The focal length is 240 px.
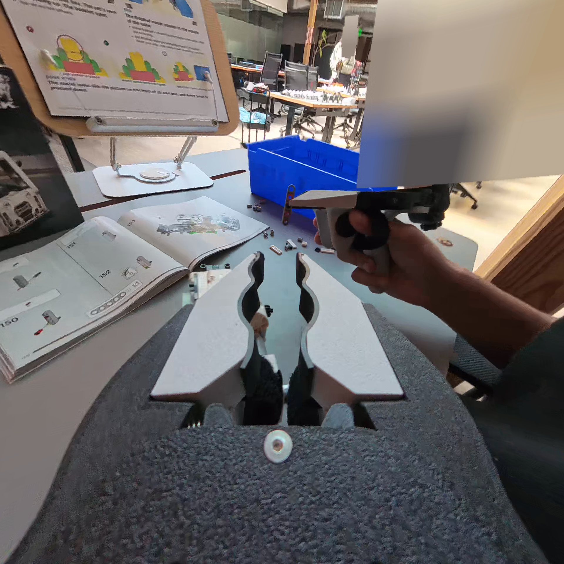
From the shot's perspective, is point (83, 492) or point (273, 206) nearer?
point (83, 492)

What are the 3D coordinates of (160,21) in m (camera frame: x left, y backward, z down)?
(0.205, -0.398, -0.439)

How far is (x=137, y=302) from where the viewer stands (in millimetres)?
278

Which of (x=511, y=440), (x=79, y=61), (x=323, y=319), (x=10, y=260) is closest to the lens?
(x=323, y=319)

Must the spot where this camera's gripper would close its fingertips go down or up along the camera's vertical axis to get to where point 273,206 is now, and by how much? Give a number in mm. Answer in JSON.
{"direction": "up", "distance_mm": 152}

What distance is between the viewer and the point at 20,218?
31.6cm

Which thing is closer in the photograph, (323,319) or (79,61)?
(323,319)

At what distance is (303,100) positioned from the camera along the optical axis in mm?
2799

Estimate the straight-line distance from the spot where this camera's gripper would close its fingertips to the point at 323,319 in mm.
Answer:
72

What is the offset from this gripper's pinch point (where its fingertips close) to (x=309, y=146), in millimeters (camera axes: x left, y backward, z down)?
(-71, -466, -341)

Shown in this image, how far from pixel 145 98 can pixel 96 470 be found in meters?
0.528

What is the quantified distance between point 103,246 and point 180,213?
147mm

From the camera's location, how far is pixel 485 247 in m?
2.212

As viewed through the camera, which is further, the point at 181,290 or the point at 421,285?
the point at 181,290

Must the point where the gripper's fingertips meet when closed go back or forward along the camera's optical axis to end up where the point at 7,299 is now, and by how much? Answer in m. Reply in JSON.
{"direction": "forward", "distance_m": 0.106}

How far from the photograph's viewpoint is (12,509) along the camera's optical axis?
0.153 metres

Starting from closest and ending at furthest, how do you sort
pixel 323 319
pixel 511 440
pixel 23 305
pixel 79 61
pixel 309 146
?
pixel 323 319 → pixel 511 440 → pixel 23 305 → pixel 79 61 → pixel 309 146

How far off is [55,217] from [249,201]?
12.96 inches

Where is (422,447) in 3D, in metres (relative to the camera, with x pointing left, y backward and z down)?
(-0.031, -0.053, 0.037)

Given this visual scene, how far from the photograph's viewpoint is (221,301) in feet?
0.318

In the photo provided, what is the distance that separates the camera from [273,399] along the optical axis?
0.199m

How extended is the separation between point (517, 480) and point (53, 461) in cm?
31.5

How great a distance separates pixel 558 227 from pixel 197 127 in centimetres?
81.9

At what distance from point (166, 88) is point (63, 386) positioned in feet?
1.572

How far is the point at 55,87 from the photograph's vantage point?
0.333 meters

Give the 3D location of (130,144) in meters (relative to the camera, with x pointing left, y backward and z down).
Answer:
(1.829, -2.863, -1.669)

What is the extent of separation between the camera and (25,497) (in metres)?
0.157
